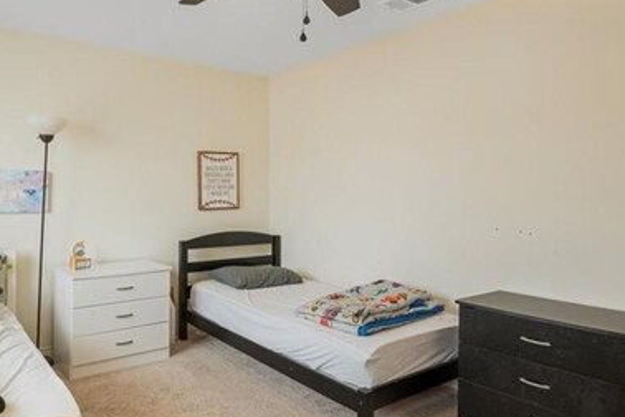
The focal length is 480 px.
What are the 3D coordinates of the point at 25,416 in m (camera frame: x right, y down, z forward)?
(-0.97, 0.70, 1.50)

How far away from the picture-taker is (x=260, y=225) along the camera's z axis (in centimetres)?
471

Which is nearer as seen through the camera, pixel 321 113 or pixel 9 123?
pixel 9 123

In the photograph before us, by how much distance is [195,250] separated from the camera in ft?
13.6

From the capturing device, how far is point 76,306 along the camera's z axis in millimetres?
3042

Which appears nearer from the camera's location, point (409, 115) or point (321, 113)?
point (409, 115)

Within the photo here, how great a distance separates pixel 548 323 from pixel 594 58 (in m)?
1.37

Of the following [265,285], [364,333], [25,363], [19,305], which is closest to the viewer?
[25,363]

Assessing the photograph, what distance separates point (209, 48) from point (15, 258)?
2.16 metres

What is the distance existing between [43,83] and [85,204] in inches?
37.6

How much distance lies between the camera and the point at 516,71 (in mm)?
2963

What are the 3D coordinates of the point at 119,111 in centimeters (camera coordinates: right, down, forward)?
(-157, -79, 367)

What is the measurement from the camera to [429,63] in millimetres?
3374

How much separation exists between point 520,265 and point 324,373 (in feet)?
4.21

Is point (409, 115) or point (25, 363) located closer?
point (25, 363)

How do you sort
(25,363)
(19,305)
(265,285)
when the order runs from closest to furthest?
(25,363) → (19,305) → (265,285)

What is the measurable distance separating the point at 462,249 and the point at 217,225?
6.98 ft

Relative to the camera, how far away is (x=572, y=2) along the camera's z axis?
2737 mm

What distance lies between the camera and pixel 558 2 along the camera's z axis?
2.78m

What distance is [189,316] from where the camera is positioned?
387cm

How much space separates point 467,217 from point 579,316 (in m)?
0.90

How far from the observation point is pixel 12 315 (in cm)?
270

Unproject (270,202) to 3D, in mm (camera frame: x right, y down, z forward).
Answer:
(-444, -60, 4750)
